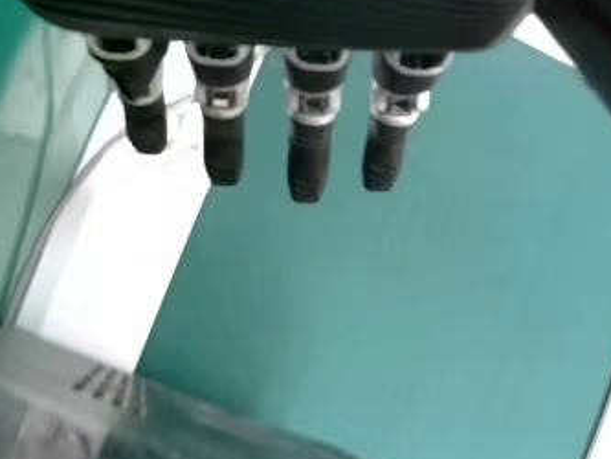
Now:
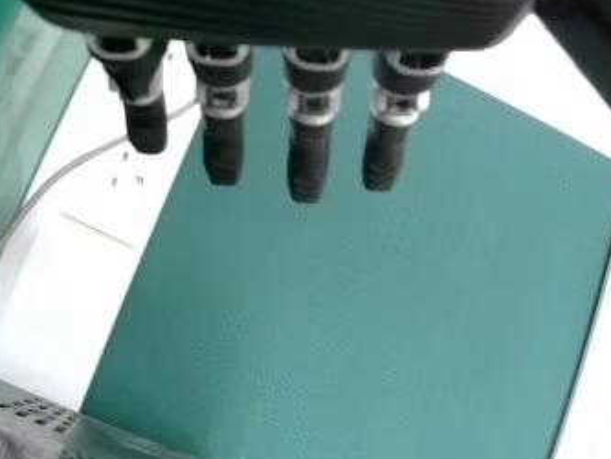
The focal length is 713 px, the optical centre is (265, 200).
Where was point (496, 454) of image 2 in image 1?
[544, 422]
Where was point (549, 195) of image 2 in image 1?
[604, 162]
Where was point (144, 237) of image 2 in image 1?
[199, 201]
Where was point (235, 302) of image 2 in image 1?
[291, 267]
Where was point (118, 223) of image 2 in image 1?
[173, 186]
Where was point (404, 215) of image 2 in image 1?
[460, 180]
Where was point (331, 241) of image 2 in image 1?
[387, 206]
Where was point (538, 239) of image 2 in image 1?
[592, 207]
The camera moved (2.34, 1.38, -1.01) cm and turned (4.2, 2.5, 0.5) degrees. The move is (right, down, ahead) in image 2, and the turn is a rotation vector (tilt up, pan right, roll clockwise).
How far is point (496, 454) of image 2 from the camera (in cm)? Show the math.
Match in image 1: (544, 422)
Lens distortion: too large to triangulate
Estimated depth ~ 68.6 cm
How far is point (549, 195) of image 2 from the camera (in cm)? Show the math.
Match in image 1: (604, 162)
Lens distortion: too large to triangulate
Estimated depth ~ 73.7 cm
